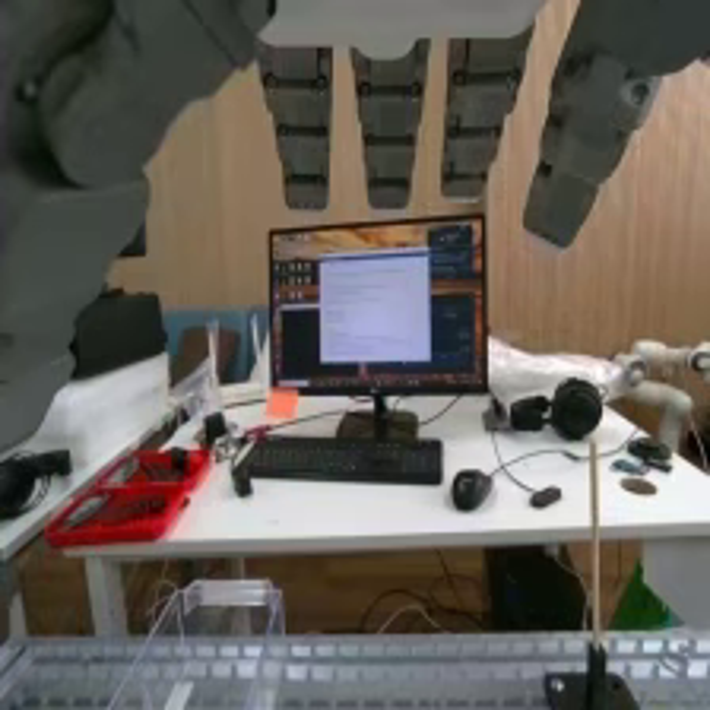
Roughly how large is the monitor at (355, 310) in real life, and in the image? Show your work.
Physical size ≈ 51.9 cm
Opposite edges: (270, 314), (483, 304)
Size in the image = √((483 - 270)² + (314 - 304)²) = 213 px
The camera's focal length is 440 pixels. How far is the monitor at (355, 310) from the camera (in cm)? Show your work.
Distance = focal length · physical size / size in the image = 440 · 51.9 / 213 = 107.2 cm
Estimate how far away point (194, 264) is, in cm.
267.6
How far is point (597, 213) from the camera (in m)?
2.398
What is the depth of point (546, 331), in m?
2.454
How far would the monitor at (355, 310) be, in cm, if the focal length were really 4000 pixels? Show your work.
Distance = focal length · physical size / size in the image = 4000 · 51.9 / 213 = 974.6 cm
